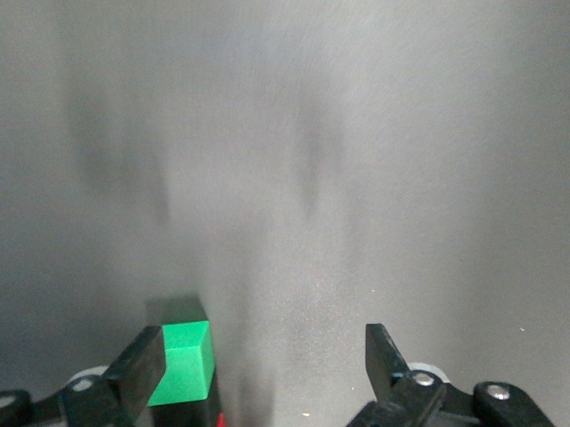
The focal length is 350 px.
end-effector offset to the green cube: 5.1 centimetres to the left, 4.0 centimetres down, 4.0 centimetres forward
